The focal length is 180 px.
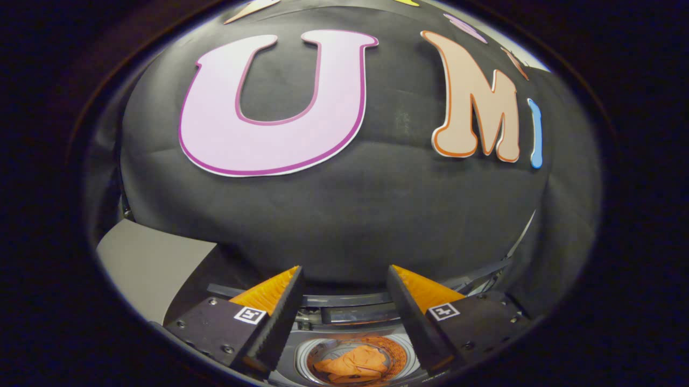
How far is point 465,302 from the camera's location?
6.9 centimetres

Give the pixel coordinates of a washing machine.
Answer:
[301, 357]

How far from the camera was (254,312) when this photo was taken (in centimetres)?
6.5

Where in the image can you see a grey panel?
[150,263]

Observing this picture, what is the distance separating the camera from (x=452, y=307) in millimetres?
67

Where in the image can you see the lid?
(350,301)

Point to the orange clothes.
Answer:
(352, 363)

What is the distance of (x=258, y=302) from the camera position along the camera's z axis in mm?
83

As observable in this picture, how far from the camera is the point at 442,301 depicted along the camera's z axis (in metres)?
0.084
